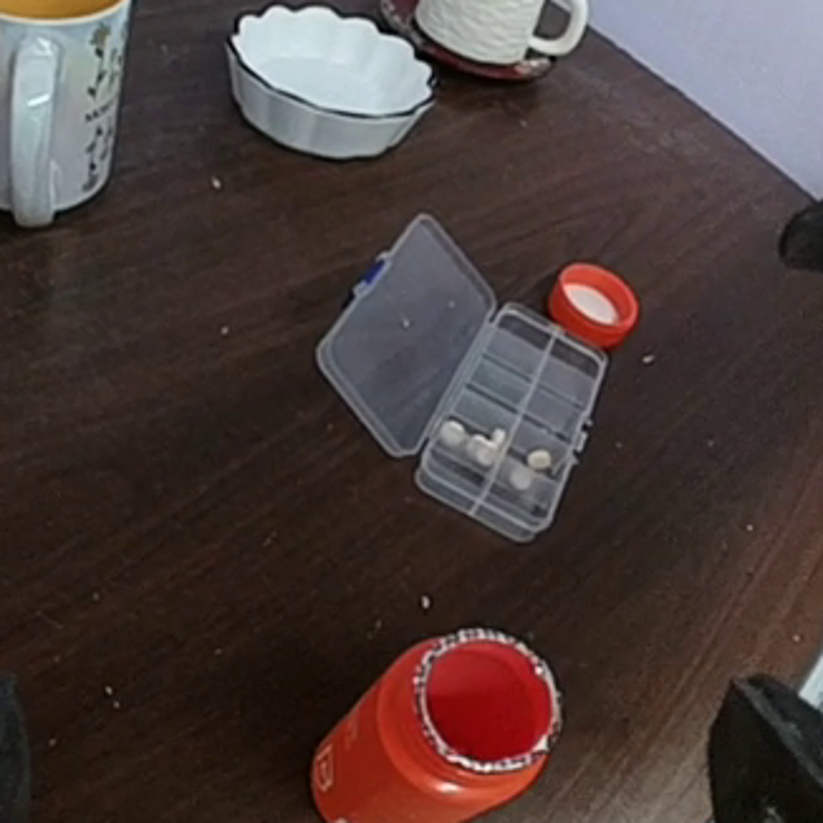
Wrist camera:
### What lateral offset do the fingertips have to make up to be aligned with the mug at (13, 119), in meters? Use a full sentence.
The left/right gap between the gripper fingers and the mug at (13, 119) measures 0.151 meters left.

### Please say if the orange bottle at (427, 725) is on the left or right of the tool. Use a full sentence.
Relative to my fingers, the orange bottle at (427, 725) is on my right.

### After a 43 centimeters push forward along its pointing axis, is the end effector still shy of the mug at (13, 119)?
no

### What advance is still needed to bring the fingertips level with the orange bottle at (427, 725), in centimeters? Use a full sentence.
Looking down the gripper's axis, the fingertips are behind the orange bottle at (427, 725) by 7.2 centimeters.

